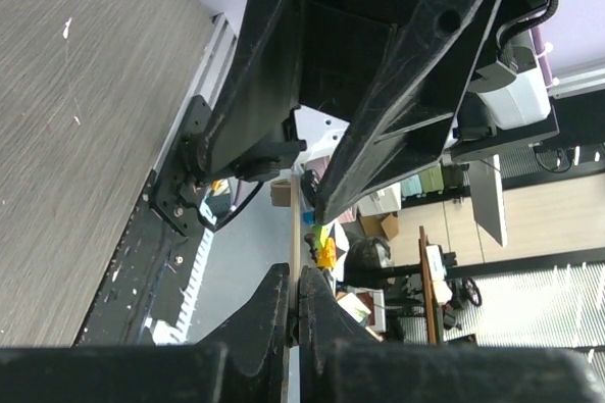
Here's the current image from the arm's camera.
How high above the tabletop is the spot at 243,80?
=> roughly 24.5 centimeters
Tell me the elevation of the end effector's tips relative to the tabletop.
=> roughly 25.3 centimeters
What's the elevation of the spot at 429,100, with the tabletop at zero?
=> roughly 30.6 centimeters
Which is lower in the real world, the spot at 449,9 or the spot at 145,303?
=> the spot at 145,303
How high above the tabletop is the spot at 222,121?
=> roughly 23.5 centimeters
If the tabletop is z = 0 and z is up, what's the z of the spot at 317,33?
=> roughly 26.6 centimeters
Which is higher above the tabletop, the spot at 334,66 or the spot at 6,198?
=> the spot at 334,66
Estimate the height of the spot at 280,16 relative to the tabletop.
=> roughly 26.1 centimeters
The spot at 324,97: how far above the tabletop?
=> roughly 25.9 centimeters
